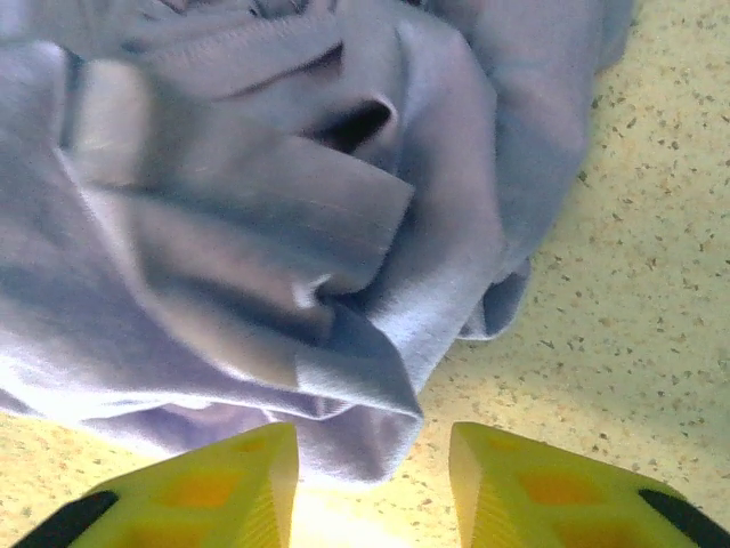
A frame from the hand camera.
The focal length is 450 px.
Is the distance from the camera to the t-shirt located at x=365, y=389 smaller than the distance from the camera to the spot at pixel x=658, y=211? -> Yes
